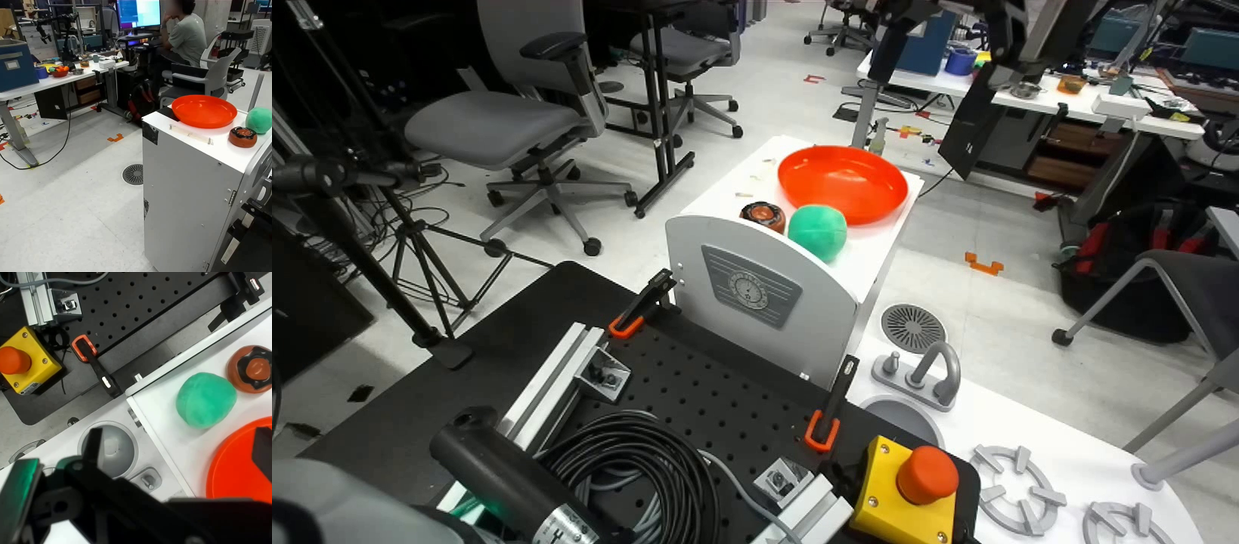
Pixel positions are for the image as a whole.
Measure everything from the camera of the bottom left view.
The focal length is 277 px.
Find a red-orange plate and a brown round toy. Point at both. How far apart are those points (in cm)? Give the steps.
Red-orange plate: pixel (235, 468), depth ≈ 35.4 cm
Brown round toy: pixel (254, 369), depth ≈ 32.9 cm
Gap in the image plane ≈ 12.3 cm
Depth gap = 35.4 − 32.9 = 2.5 cm
Total distance = √(gap in the image plane² + depth gap²) = √(12.3² + 2.5²) = 12.6 cm
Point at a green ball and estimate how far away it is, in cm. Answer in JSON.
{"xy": [206, 400], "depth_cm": 29.8}
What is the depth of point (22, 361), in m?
0.376
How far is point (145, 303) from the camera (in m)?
0.447
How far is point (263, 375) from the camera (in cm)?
32.9
